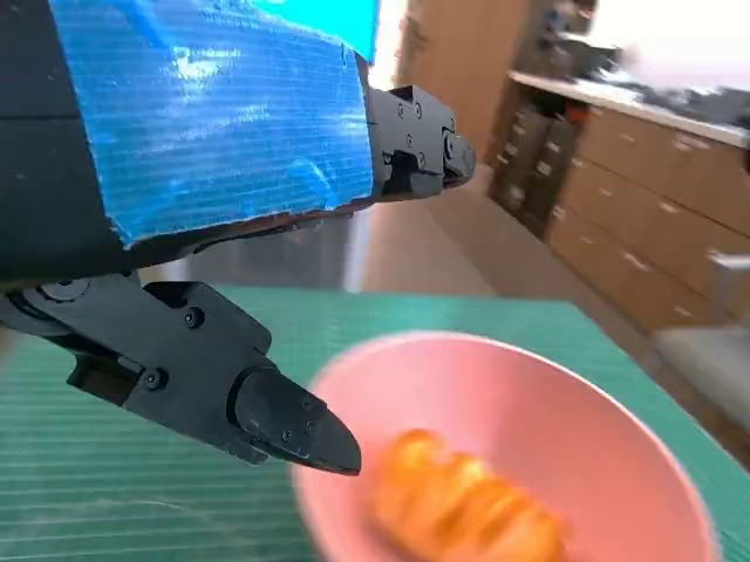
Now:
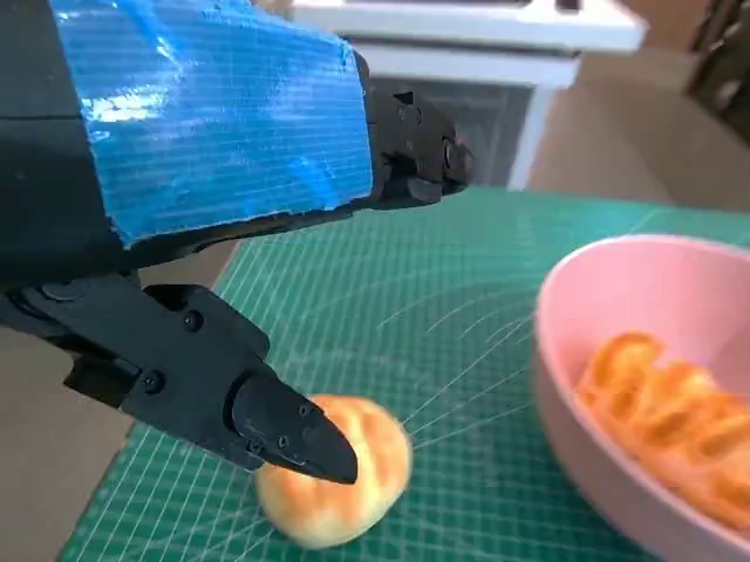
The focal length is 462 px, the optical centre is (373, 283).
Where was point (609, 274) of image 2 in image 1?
[391, 372]
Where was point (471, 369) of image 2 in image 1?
[268, 489]
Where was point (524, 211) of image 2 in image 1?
[332, 311]
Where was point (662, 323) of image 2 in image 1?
[448, 412]
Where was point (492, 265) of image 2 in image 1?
[298, 369]
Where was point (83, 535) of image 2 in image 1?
out of view
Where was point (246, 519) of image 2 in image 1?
out of view
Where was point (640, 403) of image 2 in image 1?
[424, 501]
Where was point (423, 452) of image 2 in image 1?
out of view
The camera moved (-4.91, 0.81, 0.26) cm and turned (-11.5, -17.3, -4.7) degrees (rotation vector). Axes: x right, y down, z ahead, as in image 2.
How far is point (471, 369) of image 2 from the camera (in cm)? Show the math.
Same point in image 1: (268, 489)
Lens distortion: small
Without the rotation = (268, 489) rotated by (11.5, 17.3, 4.7) degrees = (400, 379)
Shift in x = 400 - 471 = -71 px
Pixels from centre = 400 - 373 = 27 px
Depth = (focal length * move right - pixels from centre * move ahead) / shift = (462 * (-4.91) - 27 * 0.26) / (-71) = (-2268.42 - 7.02) / (-71) = -2275.44 / (-71) = 32.0 cm
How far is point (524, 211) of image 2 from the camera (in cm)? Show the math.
Same point in image 1: (332, 311)
Lens distortion: small
Without the rotation = (332, 311) rotated by (11.5, 17.3, 4.7) degrees = (475, 219)
Shift in x = 475 - 524 = -49 px
Pixels from centre = 475 - 373 = 102 px
Depth = (focal length * move right - pixels from centre * move ahead) / shift = (462 * (-4.91) - 102 * 0.26) / (-49) = (-2268.42 - 26.52) / (-49) = -2294.94 / (-49) = 46.8 cm
